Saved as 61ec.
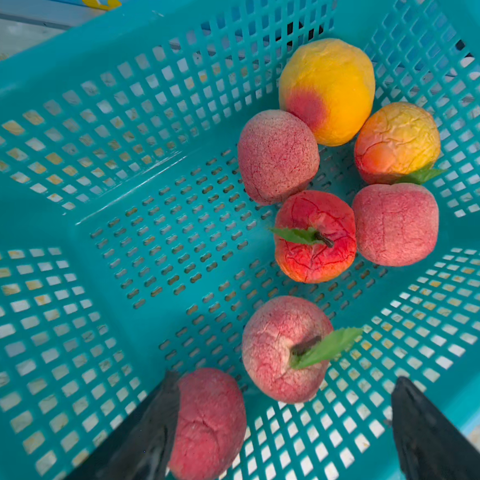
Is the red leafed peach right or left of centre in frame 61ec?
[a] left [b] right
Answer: b
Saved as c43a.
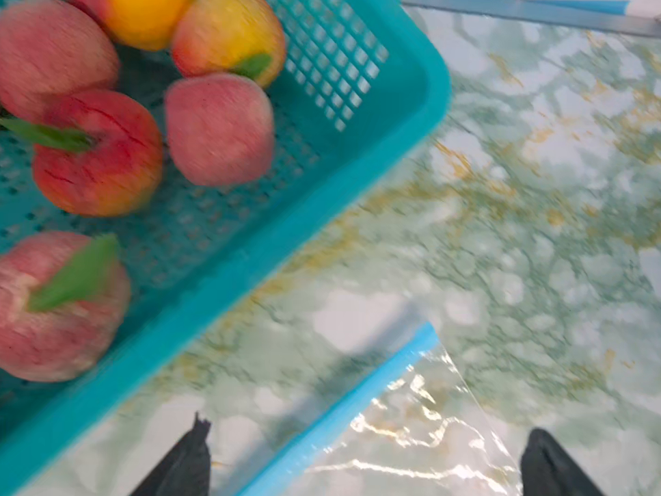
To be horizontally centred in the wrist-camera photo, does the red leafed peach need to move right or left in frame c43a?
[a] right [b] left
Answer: a
